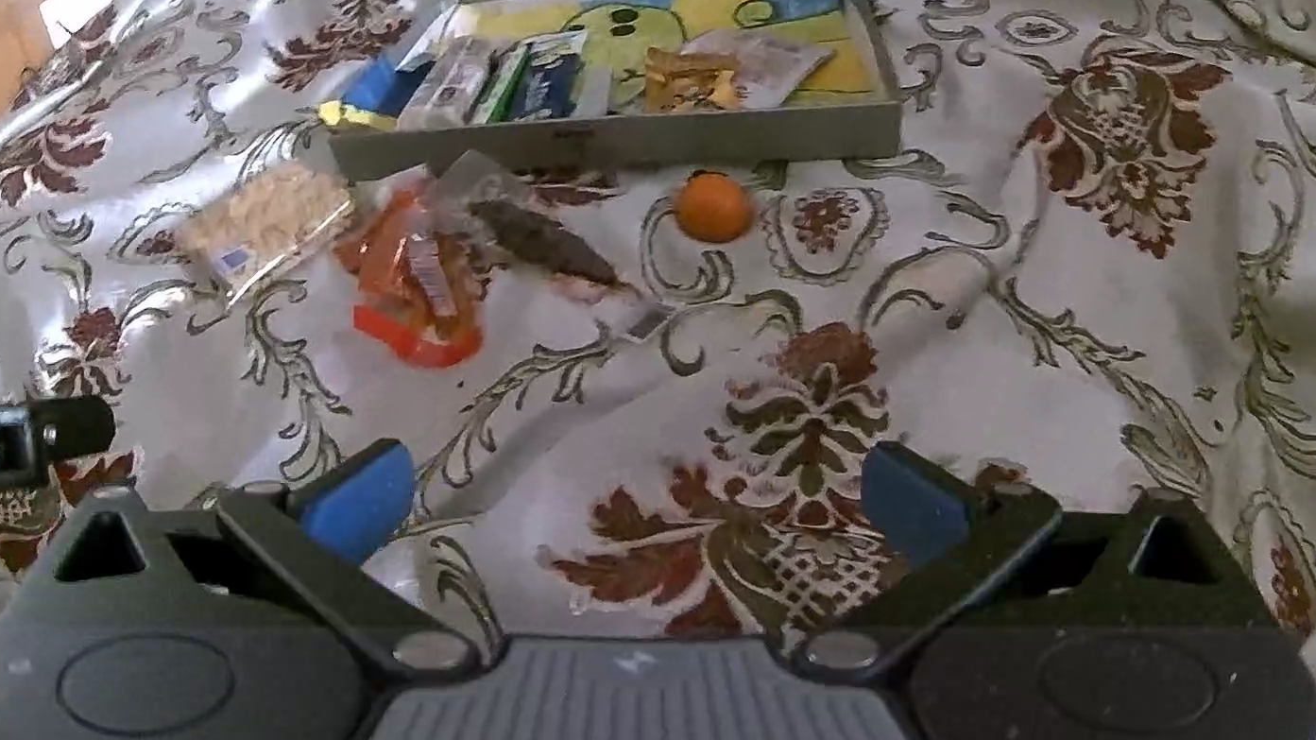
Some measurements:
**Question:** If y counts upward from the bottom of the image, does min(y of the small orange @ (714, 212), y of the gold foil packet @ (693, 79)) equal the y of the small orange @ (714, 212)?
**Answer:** yes

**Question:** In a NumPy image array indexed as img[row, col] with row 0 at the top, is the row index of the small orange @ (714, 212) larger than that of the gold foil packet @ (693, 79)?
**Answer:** yes

